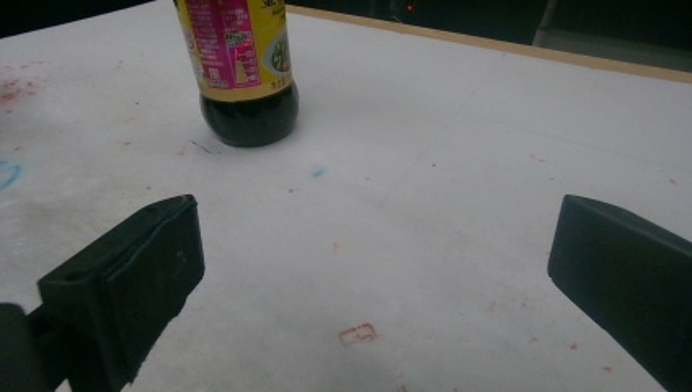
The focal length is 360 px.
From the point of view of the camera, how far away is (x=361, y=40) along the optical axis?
0.401 metres

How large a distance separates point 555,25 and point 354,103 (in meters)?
1.523

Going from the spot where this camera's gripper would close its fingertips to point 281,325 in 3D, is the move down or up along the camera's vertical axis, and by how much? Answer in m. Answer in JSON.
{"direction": "down", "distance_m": 0.046}

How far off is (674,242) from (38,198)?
27.4 cm

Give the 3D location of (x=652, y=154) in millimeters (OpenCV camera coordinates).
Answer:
(205, -28, 235)

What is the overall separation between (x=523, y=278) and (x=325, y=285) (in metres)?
0.090

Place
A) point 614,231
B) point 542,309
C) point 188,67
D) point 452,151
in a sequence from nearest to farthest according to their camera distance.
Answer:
point 614,231 → point 542,309 → point 452,151 → point 188,67

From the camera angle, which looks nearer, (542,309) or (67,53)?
(542,309)

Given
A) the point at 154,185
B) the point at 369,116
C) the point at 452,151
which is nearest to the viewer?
the point at 154,185

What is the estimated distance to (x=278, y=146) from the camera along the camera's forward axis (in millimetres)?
240

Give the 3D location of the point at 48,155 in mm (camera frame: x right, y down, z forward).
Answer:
(-198, -26, 235)

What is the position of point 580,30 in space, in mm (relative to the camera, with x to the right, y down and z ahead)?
(917, -646, 1374)

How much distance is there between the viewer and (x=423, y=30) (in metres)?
0.492

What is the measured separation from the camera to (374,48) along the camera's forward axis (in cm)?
38.0

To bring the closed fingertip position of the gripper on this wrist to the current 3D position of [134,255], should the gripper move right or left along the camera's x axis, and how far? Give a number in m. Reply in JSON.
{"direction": "left", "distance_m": 0.046}

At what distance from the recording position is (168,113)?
27.6cm

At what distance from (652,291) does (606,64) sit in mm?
380

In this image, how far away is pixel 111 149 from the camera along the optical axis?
0.786 feet

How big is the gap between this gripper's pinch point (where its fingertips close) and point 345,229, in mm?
72

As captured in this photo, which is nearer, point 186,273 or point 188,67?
point 186,273

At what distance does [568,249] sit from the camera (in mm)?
83

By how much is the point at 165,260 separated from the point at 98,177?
18.9 centimetres

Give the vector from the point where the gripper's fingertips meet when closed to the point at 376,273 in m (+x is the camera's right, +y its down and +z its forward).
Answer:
(0.005, 0.029, 0.051)

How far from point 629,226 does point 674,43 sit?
1.655 meters

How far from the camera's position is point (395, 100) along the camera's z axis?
290mm

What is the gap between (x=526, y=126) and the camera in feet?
0.852

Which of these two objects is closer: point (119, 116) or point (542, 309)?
point (542, 309)
